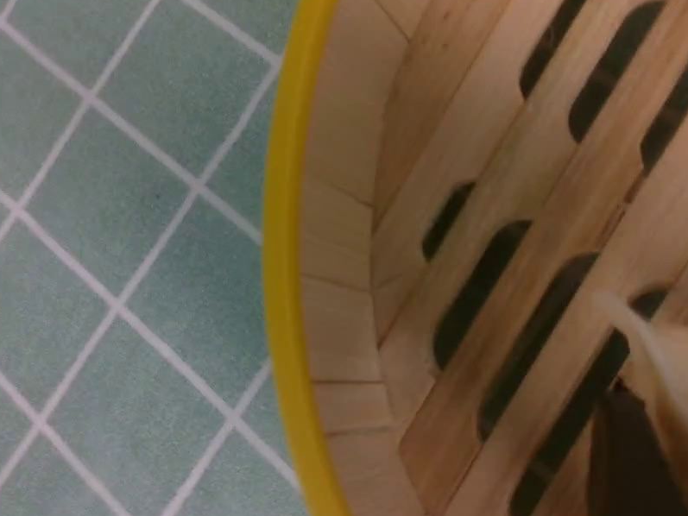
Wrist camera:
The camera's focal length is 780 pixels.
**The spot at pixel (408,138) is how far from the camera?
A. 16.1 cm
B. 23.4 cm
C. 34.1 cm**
A

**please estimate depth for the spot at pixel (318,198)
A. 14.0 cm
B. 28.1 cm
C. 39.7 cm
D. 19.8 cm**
A

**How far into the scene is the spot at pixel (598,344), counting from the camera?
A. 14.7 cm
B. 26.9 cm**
A

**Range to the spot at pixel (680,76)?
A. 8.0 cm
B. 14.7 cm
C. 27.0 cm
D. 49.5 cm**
B

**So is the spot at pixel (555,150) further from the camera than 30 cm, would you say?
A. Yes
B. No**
B

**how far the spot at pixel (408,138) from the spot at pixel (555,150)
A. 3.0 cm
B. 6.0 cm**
A

